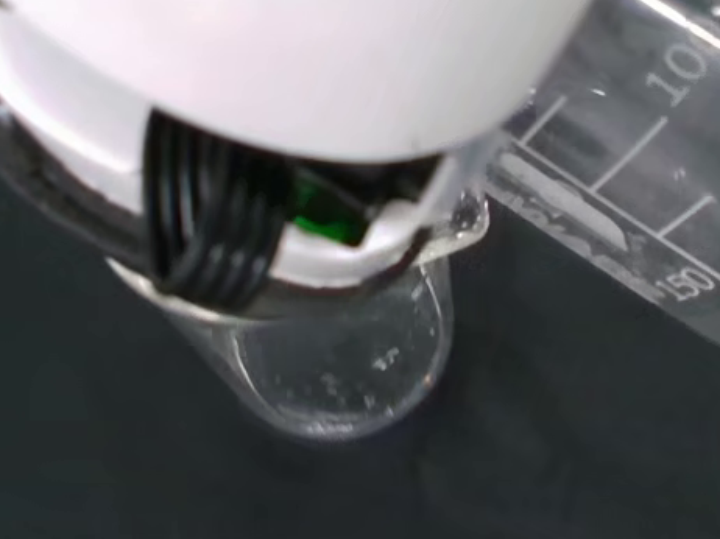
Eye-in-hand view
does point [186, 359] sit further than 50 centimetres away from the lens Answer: Nope.
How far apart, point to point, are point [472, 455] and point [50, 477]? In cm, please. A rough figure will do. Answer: They're about 11 centimetres apart.
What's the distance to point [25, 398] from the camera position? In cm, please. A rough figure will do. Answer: The depth is 27 centimetres.
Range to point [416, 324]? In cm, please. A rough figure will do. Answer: Depth: 26 centimetres.
